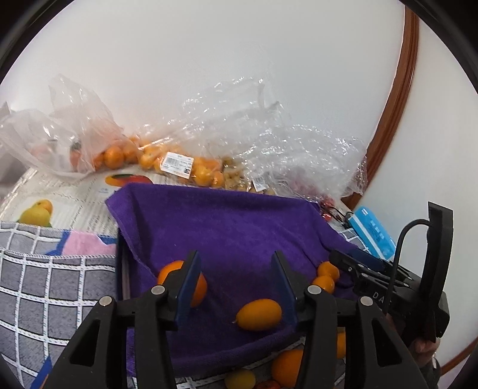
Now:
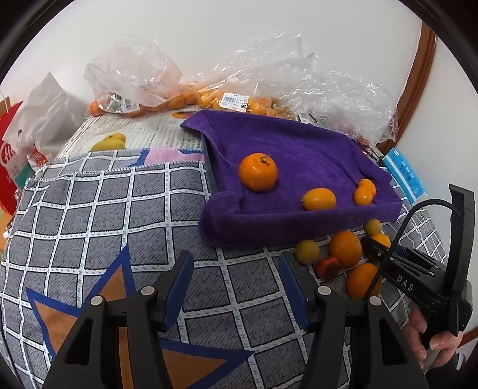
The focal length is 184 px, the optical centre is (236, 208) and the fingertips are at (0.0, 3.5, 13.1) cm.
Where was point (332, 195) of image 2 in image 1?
[277, 307]
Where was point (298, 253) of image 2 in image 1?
[228, 385]
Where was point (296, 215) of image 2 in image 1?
[226, 355]
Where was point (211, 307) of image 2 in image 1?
out of view
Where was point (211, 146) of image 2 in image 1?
[126, 245]
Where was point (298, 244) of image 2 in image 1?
[229, 374]
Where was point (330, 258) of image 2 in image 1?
[270, 386]
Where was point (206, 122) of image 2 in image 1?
[128, 205]
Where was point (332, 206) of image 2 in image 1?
[276, 319]
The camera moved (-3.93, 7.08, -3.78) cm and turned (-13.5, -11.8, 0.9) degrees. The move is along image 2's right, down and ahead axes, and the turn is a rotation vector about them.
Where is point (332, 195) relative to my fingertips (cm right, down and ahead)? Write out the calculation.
Match in image 1: (277, 307)
Lens distortion: too large to triangulate
Depth by eye ≈ 19.1 cm
Right of the camera ≈ 11.1 cm
Down from the camera ≈ -1.5 cm
From the fingertips = (right, down, depth) − fingertips = (11.1, -1.5, 19.1) − (0.0, 3.5, 13.1) = (11.1, -5.0, 6.0) cm
Between the fingers? no
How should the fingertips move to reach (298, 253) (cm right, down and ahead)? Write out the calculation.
Match in image 1: (228, 385)
Lens distortion: too large to triangulate
Depth by eye ≈ 15.9 cm
Right of the camera ≈ 5.7 cm
Down from the camera ≈ 4.2 cm
From the fingertips = (right, down, depth) − fingertips = (5.7, 4.2, 15.9) − (0.0, 3.5, 13.1) = (5.7, 0.7, 2.8) cm
Between the fingers? no
